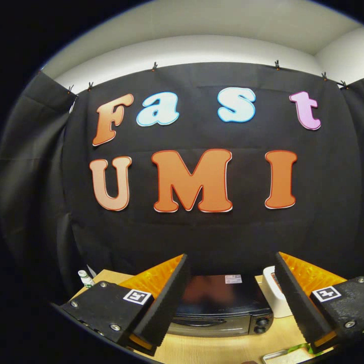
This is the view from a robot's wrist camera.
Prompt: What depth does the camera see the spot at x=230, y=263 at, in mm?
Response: ~655 millimeters

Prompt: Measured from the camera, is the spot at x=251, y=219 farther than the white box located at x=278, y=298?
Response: yes

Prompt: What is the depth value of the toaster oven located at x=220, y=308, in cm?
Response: ~25.8 centimeters

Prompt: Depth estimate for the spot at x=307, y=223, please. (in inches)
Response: ~22.9 inches

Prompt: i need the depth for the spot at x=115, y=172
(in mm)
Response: ~798 millimeters

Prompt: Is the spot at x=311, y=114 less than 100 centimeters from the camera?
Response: yes

